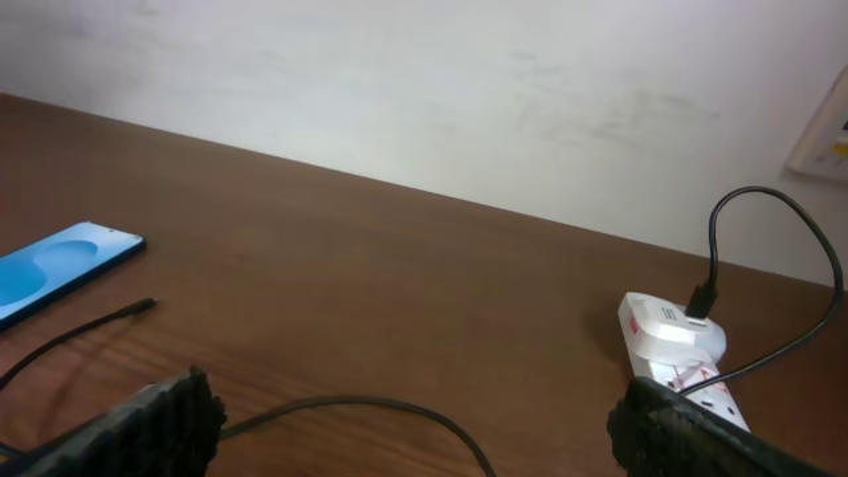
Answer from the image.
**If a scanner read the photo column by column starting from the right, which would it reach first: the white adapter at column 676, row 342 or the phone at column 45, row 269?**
the white adapter

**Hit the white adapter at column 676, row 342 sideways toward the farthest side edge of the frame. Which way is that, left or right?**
left

